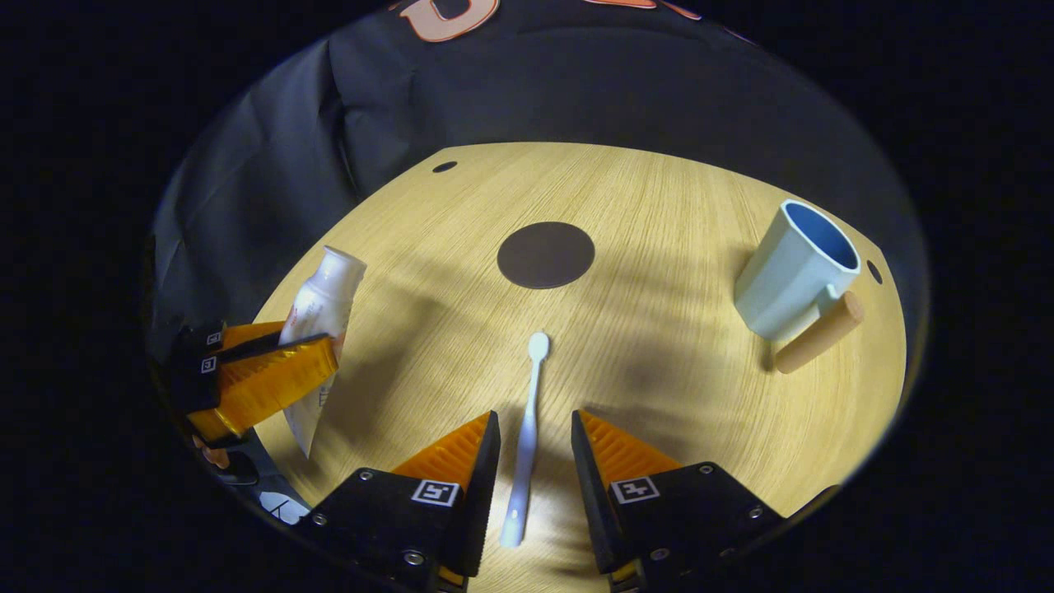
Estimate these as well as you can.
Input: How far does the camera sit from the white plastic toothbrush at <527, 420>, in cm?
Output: around 15.2 centimeters
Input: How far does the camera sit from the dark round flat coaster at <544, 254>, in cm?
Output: around 24.2 centimeters
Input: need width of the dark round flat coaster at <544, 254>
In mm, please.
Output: around 93 millimeters
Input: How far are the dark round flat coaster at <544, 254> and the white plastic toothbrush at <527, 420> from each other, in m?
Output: around 0.163 meters
